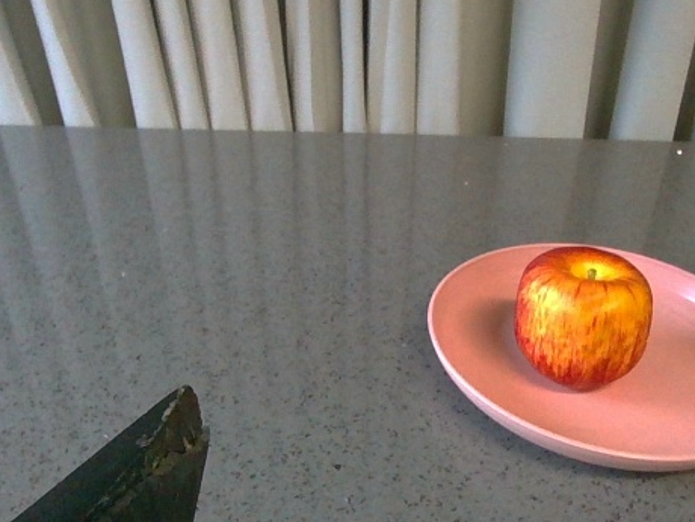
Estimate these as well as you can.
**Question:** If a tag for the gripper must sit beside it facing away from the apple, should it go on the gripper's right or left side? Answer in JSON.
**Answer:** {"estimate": "left"}

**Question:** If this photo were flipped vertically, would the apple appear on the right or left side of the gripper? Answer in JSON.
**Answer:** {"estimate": "right"}

